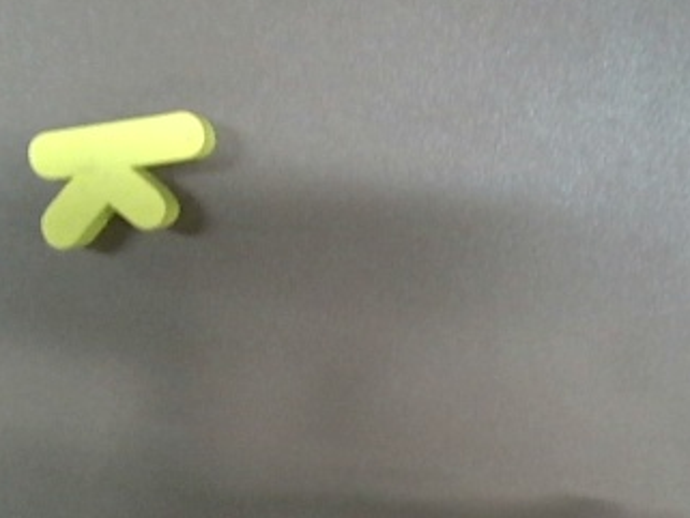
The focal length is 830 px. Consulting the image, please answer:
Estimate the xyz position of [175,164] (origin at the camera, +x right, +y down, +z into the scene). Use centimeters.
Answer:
(-3.2, -1.8, 16.9)

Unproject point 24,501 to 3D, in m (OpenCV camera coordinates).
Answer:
(-0.064, 0.050, 0.179)

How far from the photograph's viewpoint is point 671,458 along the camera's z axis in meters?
0.162

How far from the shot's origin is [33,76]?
0.171m

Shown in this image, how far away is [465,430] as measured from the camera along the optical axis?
0.166 m

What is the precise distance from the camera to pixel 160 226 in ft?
0.542

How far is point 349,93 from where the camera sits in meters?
0.163

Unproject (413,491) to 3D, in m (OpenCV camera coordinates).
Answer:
(0.014, 0.047, 0.169)

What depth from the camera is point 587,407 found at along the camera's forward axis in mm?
163

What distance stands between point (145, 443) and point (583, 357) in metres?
0.090

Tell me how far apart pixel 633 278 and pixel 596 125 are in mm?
31

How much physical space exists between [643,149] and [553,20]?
0.031 m

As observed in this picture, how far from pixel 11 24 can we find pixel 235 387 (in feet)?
0.270

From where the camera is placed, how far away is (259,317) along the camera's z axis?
170mm

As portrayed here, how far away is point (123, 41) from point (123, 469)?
8.5 cm

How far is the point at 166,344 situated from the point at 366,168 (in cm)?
5.3

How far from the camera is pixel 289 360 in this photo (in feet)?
0.556

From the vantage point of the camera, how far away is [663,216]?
6.20 inches
